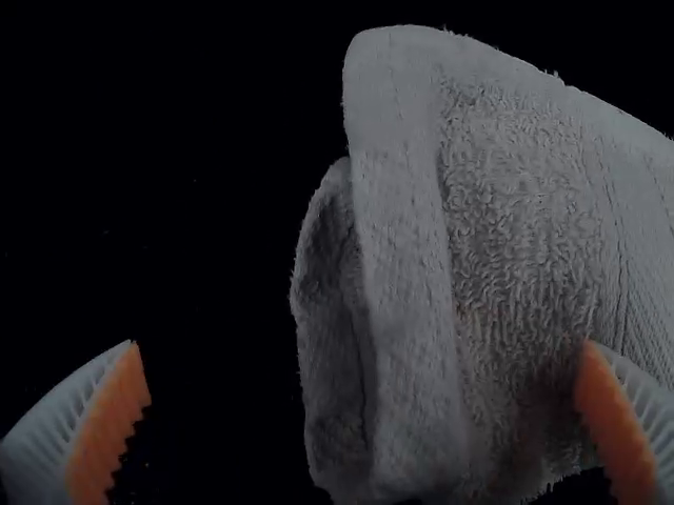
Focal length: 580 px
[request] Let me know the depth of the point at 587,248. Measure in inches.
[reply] roughly 4.6 inches
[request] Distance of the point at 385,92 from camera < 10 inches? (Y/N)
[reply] Y
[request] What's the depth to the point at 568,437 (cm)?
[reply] roughly 12.2 centimeters
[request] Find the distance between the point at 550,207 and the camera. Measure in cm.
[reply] roughly 11.9 centimeters
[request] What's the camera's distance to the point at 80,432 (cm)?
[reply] roughly 8.3 centimeters
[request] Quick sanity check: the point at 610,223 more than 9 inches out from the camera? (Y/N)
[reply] N
